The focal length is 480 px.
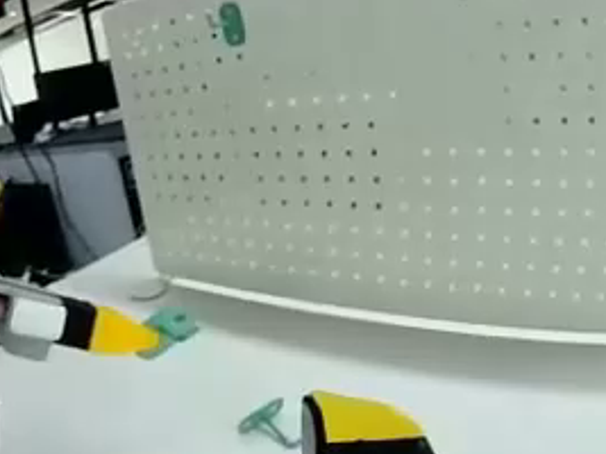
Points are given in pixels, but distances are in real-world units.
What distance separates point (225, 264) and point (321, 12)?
31.4cm

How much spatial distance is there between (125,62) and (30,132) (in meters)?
2.544

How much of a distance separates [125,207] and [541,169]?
2.198m

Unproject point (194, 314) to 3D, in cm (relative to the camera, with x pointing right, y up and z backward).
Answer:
(-12.5, -10.5, -55.4)

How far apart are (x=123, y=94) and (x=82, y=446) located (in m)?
0.414

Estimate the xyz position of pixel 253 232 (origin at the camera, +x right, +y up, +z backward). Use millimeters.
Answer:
(-56, -6, -540)

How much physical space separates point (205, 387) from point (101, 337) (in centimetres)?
19.1

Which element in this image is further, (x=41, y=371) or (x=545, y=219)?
(x=41, y=371)

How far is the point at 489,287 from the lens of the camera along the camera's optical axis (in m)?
0.438

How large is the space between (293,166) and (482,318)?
24.7 centimetres

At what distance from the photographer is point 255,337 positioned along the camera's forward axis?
0.500 metres

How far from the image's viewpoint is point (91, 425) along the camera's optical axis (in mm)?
369

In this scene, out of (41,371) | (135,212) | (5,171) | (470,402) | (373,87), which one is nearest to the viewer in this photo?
(470,402)

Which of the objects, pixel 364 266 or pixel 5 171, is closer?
pixel 364 266

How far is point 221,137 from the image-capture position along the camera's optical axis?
0.508 metres

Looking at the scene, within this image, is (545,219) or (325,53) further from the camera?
(325,53)

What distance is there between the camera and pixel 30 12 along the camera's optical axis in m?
4.238

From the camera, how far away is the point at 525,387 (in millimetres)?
373

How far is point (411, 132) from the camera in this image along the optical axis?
419mm

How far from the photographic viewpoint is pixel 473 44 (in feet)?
1.193

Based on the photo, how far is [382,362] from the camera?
0.440 meters

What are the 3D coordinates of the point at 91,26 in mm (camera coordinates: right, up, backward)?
(-1997, 1995, -4088)

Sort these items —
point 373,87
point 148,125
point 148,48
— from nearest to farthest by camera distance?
point 373,87
point 148,48
point 148,125
